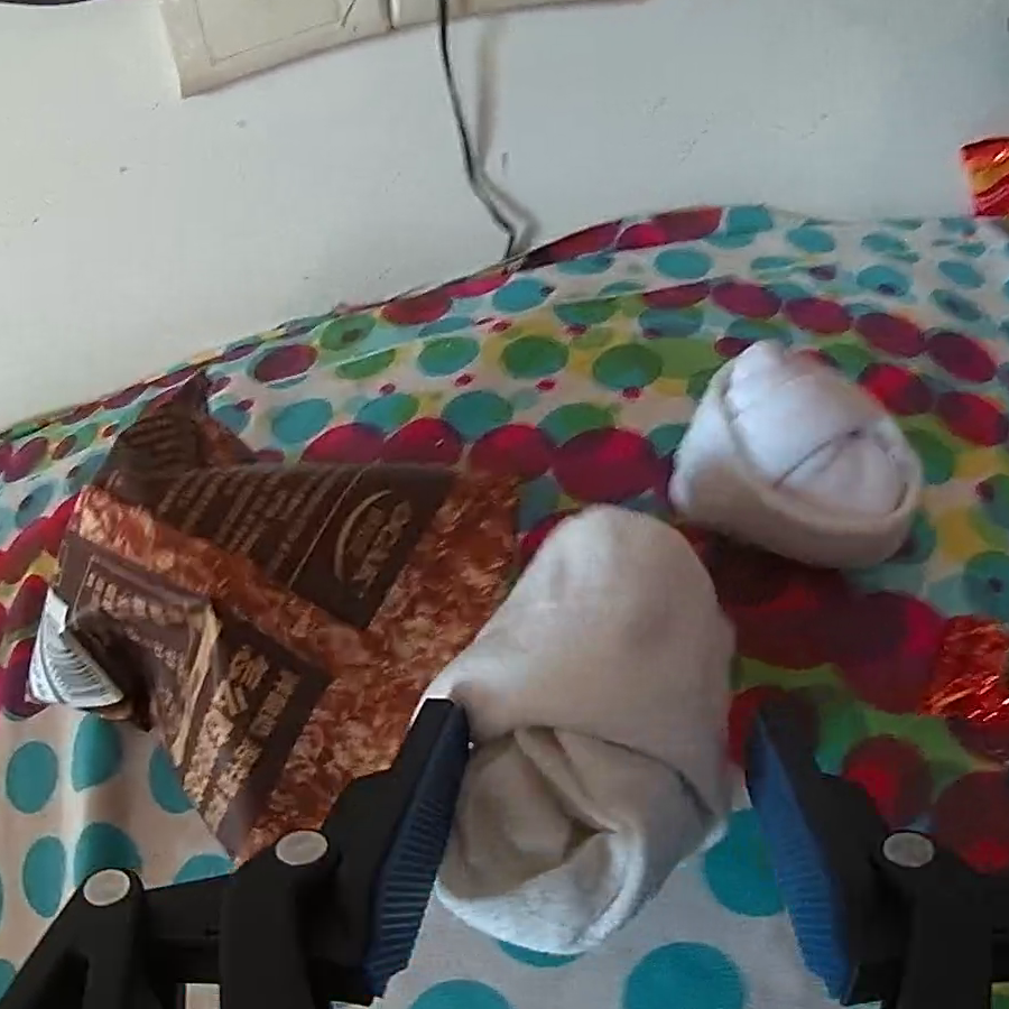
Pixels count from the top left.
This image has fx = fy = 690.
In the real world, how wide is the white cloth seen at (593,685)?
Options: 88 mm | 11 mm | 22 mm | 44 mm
44 mm
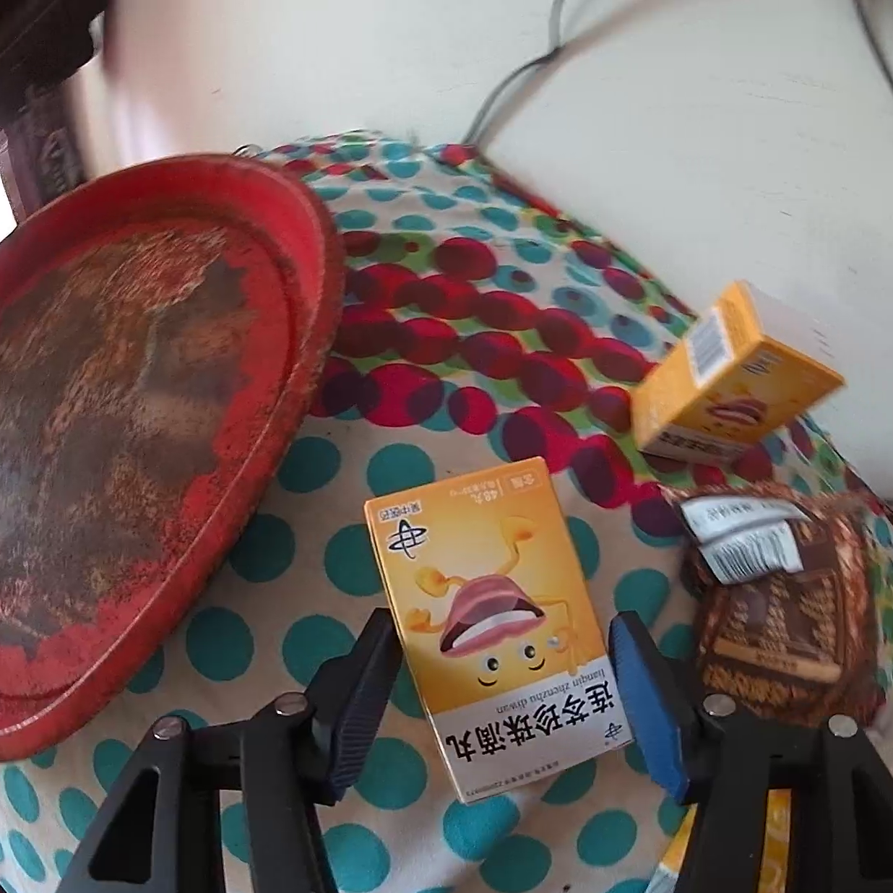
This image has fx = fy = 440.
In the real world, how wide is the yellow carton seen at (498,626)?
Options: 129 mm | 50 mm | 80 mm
50 mm
